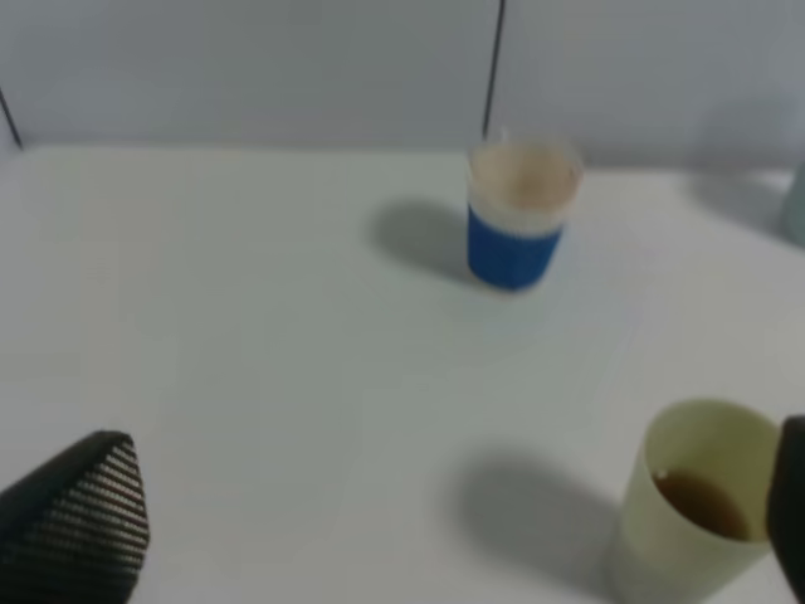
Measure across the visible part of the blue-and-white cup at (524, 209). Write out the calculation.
True span ≈ 9.5 cm
Edges: (522, 287), (526, 144)
Apparent span = √((526 − 522)² + (287 − 144)²) = 143 px
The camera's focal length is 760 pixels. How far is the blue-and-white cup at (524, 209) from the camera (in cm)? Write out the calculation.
Distance = focal length × true span / apparent span = 760 × 9.5 / 143 = 50.5 cm
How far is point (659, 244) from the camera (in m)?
0.58
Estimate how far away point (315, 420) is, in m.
0.44
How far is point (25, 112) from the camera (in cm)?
62.8
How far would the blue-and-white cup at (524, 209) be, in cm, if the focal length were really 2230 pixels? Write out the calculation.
Distance = focal length × true span / apparent span = 2230 × 9.5 / 143 = 148.1 cm
